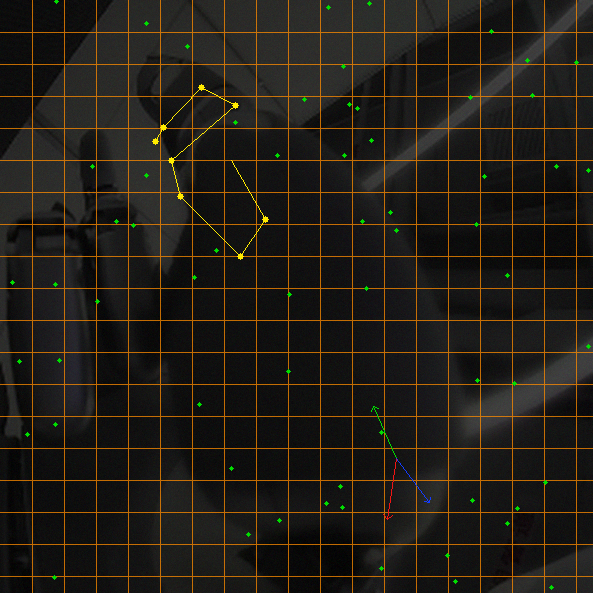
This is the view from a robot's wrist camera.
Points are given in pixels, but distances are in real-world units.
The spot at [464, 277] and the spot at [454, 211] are 2.7 ft apart.
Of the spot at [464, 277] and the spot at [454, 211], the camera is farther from the spot at [454, 211].
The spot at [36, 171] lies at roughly 2.8 ft from the camera.
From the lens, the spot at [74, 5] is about 1.3 ft away.
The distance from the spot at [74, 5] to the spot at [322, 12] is 4.2 ft.
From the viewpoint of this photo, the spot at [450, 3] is 4.3 ft away.
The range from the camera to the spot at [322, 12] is 4.4 ft.
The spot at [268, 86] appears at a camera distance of 5.1 ft.
